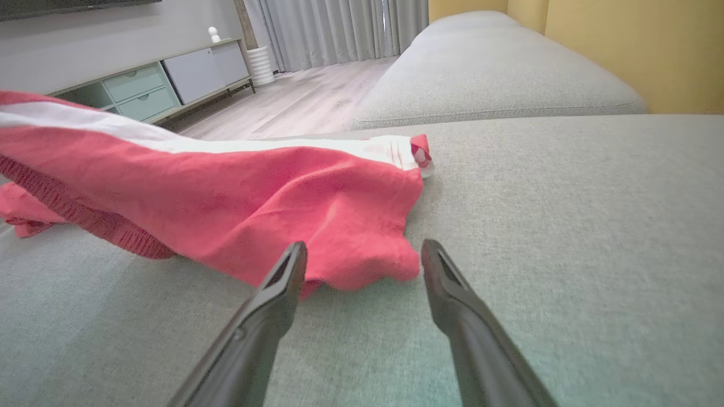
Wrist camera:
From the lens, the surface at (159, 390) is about 0.147 metres away.
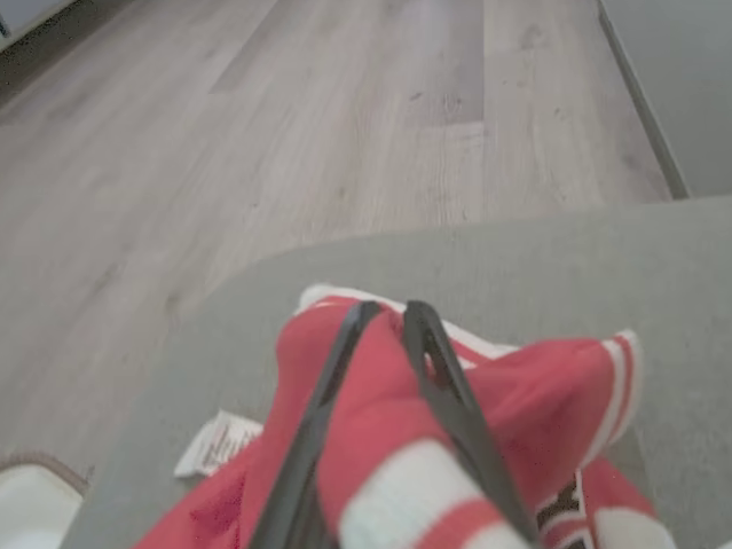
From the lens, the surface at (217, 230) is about 1.038 metres away.
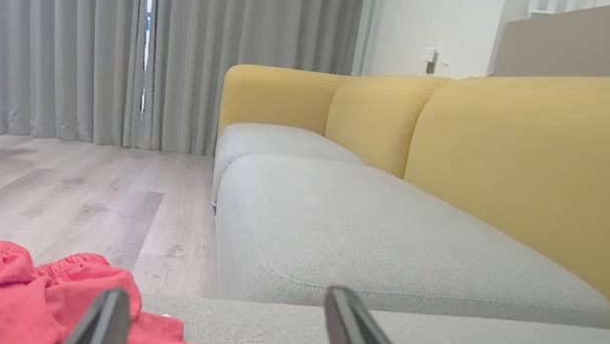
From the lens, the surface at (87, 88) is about 3.497 metres away.
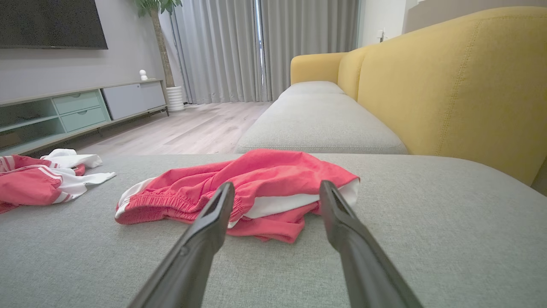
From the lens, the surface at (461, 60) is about 0.479 metres away.
